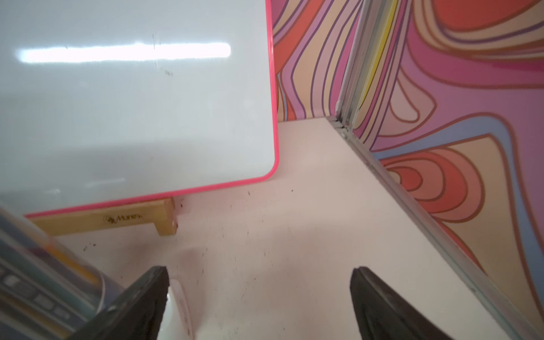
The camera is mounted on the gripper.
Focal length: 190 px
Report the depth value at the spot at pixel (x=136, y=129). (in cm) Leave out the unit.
20.4
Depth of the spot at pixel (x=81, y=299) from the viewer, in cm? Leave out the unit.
11.4
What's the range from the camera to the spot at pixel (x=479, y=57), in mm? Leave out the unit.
225
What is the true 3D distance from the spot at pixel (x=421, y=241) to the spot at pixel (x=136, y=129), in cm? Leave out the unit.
36.0
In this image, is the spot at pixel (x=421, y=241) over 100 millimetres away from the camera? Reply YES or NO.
YES.
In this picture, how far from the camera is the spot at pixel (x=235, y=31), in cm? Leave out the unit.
20.0
